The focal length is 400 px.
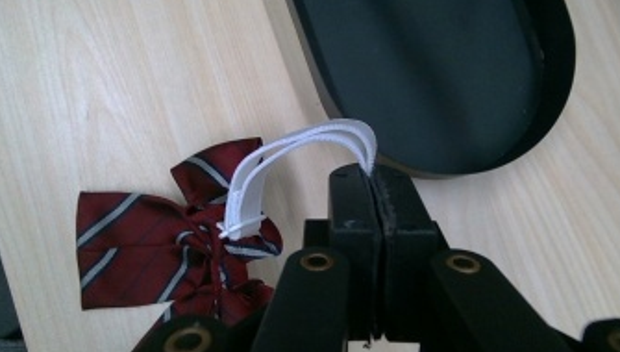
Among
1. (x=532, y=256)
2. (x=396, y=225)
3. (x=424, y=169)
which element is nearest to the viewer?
(x=396, y=225)

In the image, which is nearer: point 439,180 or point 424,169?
point 424,169

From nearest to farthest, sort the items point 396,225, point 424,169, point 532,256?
1. point 396,225
2. point 424,169
3. point 532,256

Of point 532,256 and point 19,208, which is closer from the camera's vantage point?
point 19,208

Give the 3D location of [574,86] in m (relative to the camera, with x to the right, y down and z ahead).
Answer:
(0.178, -0.060, 0.261)

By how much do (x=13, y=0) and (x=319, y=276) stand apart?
273 millimetres

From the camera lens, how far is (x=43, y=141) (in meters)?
0.232

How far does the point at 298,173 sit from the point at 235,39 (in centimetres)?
9.1

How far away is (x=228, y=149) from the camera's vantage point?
22.6 centimetres

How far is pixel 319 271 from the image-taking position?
6.9 cm

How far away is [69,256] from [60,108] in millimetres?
84

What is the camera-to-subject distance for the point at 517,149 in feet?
0.783

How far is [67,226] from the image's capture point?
0.229 meters

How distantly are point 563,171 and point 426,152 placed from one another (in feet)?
0.309

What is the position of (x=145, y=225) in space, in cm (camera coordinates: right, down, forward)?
(-9.1, 2.7, 22.6)

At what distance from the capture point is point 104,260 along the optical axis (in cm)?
22.4

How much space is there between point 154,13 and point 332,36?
0.109 meters

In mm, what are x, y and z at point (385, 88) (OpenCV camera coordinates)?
(48, -55, 249)

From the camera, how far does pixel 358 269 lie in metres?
0.077

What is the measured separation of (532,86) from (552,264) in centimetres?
11.5

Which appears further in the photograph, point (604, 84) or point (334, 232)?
point (604, 84)

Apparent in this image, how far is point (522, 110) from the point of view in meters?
0.253

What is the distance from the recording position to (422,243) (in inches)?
2.93
